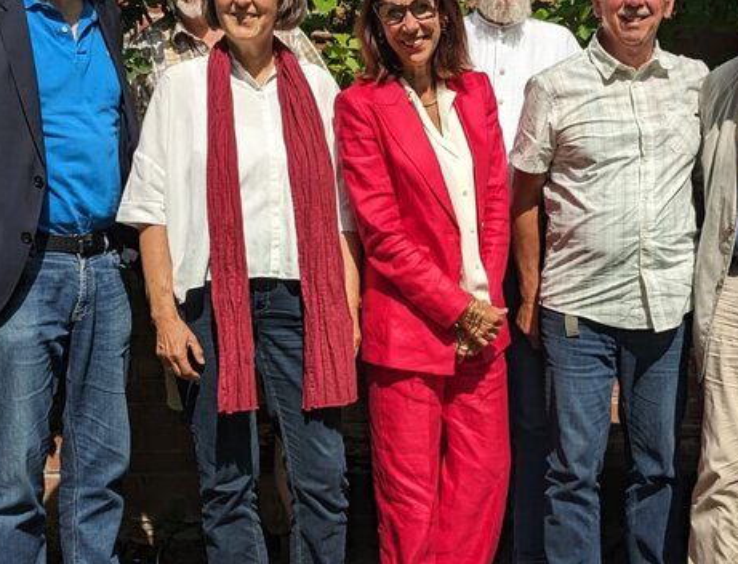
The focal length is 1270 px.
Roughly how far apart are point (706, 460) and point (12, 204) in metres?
2.23

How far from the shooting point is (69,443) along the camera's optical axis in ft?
13.6

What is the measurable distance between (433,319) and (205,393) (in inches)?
29.0

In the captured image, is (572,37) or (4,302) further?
(572,37)

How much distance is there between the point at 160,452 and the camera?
542 cm

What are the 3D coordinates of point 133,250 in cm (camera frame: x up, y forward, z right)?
(10, 414, -76)

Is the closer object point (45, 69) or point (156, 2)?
point (45, 69)

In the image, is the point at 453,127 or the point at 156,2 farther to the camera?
the point at 156,2

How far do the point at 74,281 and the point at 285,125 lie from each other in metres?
0.80

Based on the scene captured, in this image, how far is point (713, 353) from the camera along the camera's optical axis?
12.7ft

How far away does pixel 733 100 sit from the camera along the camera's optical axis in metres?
3.86

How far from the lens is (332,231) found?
3.91m

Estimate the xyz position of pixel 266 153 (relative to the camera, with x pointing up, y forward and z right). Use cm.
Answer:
(39, 386, -31)

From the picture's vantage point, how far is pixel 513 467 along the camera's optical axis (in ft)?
14.8

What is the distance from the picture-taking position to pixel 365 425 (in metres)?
5.63

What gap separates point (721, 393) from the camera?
3.86 meters

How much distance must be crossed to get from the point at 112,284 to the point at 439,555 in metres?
1.36

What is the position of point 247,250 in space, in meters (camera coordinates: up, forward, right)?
(0.09, 3.86, -0.37)

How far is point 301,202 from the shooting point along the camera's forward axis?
3853 millimetres

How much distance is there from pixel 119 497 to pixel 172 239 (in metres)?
0.95

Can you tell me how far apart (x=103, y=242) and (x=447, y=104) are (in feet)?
3.82
